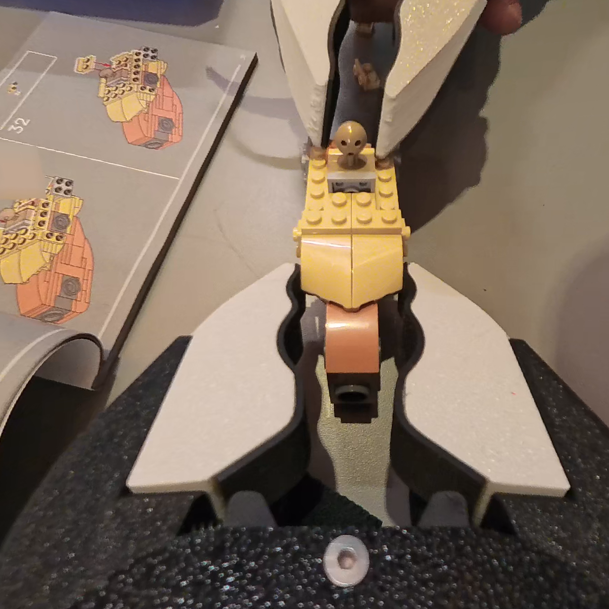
Question: What's the depth of the point at 299,274 in this frame (centimetres)? No need to be exact.
Answer: Roughly 12 centimeters from the viewpoint.

Question: The point at 93,32 or the point at 507,201: which one is nearer the camera?
Answer: the point at 507,201

Question: Tell me the distance from the camera to the point at 589,105. I need it in centimetres. No need to be exact.
Answer: Its depth is about 19 centimeters.

